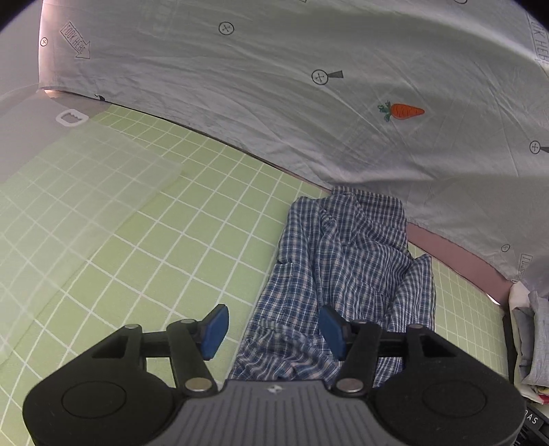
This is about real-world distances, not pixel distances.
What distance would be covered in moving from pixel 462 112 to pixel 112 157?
544 millimetres

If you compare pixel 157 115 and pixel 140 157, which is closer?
pixel 140 157

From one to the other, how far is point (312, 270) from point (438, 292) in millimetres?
294

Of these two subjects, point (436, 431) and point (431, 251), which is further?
point (431, 251)

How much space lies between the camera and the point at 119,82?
1.290 ft

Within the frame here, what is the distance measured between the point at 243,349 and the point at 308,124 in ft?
1.17

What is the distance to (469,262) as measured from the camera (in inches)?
18.36

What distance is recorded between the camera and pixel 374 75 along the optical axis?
0.964 feet

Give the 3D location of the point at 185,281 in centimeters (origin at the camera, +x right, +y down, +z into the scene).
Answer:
(-9.5, 3.0, 26.0)

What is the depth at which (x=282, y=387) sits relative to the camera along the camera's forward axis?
0.200 feet

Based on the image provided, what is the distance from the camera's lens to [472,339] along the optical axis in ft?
1.23

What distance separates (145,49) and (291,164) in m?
0.39

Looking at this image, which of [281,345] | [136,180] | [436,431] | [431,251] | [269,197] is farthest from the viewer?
[431,251]

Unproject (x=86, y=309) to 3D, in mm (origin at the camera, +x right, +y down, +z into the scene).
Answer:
(-185, 56, 199)

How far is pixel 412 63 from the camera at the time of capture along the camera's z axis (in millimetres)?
255

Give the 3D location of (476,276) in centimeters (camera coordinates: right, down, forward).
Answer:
(47.8, 5.6, 47.7)

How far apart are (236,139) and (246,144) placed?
0.02 metres

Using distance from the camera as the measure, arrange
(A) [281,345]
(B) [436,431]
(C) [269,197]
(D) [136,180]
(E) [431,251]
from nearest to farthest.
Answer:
(B) [436,431] → (A) [281,345] → (D) [136,180] → (C) [269,197] → (E) [431,251]

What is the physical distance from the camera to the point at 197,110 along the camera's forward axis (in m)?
0.41

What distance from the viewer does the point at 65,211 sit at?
24.4 cm

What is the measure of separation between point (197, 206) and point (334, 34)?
1.063 ft

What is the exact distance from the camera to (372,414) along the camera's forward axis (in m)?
0.05

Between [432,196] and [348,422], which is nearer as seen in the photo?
[348,422]
